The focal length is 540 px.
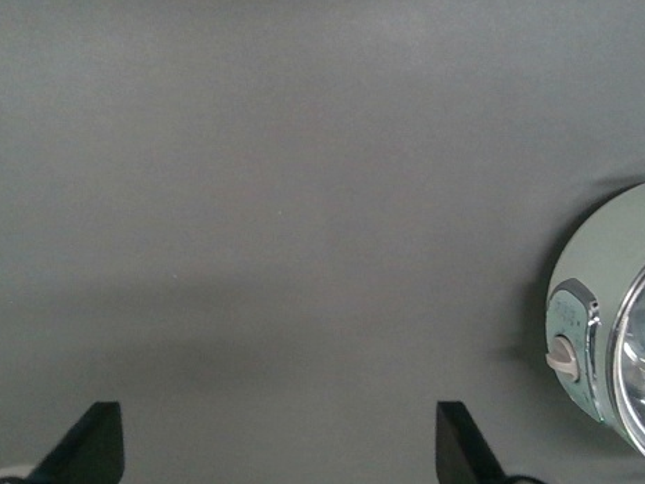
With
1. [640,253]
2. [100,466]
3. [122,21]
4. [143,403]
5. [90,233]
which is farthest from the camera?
[143,403]

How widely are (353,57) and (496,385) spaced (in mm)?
360

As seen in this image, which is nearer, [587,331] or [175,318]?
[587,331]

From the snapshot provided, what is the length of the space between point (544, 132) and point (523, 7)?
11.4 cm

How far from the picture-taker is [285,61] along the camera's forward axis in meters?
0.492

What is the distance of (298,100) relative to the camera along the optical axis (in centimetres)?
50.0

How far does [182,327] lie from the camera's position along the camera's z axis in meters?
0.550

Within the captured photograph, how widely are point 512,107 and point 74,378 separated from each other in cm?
52.3

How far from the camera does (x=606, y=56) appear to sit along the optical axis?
1.611 ft

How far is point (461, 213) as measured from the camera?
1.718ft

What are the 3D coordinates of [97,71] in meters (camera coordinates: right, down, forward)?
(-0.213, -0.162, 0.494)

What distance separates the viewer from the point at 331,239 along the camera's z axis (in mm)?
530

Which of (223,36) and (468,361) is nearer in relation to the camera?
(223,36)

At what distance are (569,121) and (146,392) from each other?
0.504 m

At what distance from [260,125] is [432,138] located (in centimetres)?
16.3

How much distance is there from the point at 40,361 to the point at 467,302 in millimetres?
450

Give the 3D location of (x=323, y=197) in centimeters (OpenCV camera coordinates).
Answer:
(0.0, -4.4, 52.0)

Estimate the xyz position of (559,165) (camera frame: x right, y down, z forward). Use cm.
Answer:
(22.5, -7.3, 51.3)

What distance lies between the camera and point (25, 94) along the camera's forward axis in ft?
1.638

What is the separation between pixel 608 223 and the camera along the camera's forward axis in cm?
47.2

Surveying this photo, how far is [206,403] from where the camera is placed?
1.865 feet

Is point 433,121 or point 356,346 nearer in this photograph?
point 433,121

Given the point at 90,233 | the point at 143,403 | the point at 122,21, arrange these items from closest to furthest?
the point at 122,21, the point at 90,233, the point at 143,403
